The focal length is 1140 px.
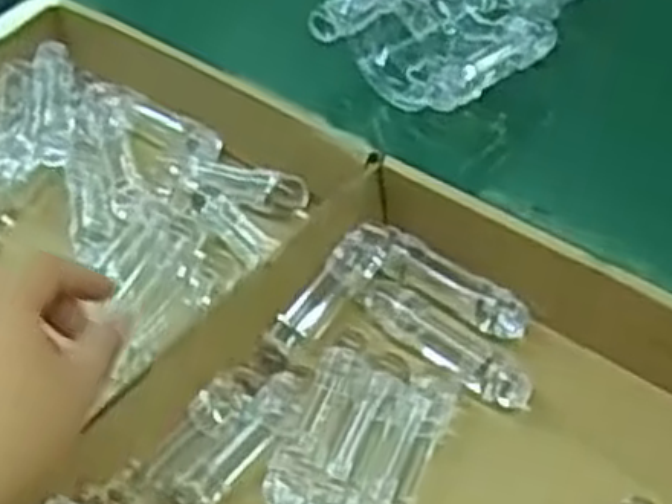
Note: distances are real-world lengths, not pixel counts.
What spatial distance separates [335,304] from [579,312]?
0.397 ft

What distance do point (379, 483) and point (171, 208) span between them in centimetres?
21.1

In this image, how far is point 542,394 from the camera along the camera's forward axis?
1.713ft

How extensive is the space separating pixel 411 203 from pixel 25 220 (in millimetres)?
233

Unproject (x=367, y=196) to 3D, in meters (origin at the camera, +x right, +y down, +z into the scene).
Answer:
(0.016, -0.028, 0.583)

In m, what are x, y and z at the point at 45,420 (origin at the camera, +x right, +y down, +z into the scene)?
(-0.108, 0.063, 0.431)

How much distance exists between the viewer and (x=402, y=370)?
1.752ft

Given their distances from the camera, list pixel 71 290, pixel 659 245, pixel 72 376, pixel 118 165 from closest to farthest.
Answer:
1. pixel 72 376
2. pixel 71 290
3. pixel 118 165
4. pixel 659 245

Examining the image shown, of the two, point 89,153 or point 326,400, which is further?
point 89,153

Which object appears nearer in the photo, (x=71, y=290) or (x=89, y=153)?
(x=71, y=290)

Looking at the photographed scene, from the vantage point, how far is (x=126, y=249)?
614 mm

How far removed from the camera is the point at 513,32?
0.67 metres

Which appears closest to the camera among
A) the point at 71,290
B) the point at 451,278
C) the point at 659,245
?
the point at 71,290

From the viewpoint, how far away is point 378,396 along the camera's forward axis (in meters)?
0.53

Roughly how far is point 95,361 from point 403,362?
5.92 inches

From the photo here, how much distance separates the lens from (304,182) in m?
0.62

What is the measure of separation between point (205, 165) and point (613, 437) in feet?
0.92

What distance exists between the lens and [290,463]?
50.7 centimetres

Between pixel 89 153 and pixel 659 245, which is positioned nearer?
pixel 89 153

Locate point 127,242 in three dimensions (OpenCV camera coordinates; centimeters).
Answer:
(-11.2, -0.5, 61.8)

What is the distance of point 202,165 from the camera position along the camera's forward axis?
0.65m

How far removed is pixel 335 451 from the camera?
0.51 metres

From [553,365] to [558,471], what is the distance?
49 millimetres
